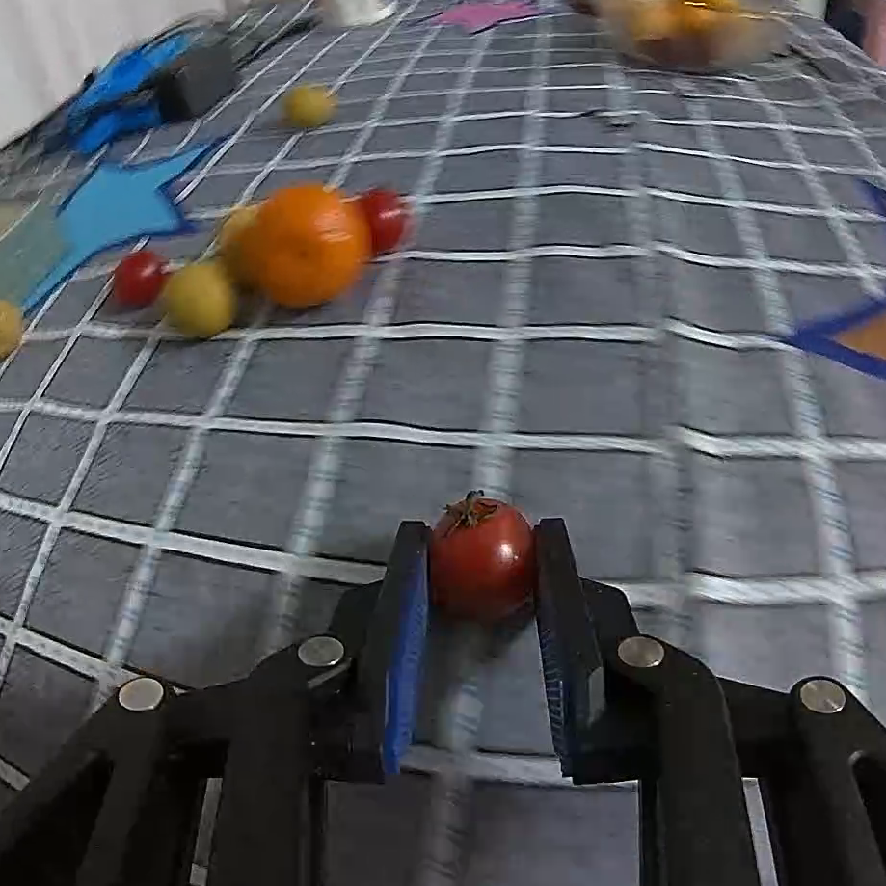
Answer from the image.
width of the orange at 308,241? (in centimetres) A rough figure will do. 4 cm
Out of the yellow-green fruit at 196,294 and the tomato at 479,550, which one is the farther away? The yellow-green fruit
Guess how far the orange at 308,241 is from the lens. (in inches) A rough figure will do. 7 in
